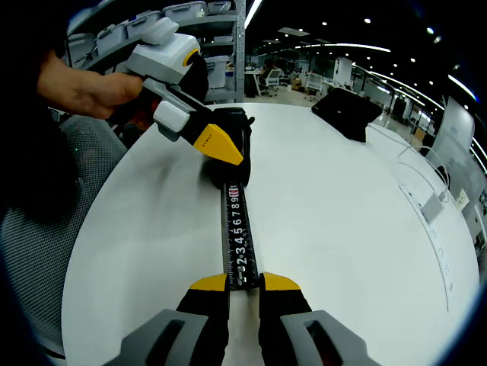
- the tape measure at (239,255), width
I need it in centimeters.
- 2.4 centimeters.
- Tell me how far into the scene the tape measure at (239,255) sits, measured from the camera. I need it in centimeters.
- 12.1 centimeters.
